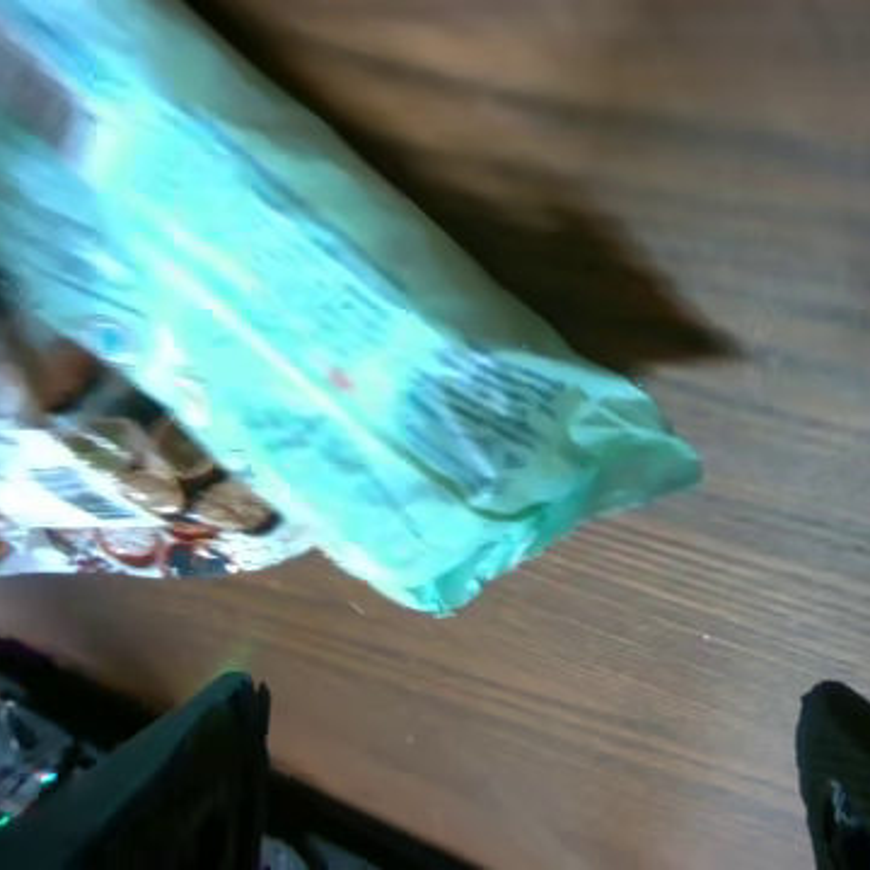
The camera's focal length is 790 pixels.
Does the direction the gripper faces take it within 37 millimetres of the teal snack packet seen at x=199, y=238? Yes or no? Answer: no
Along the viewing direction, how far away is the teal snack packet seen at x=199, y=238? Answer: I'd say 112 millimetres.
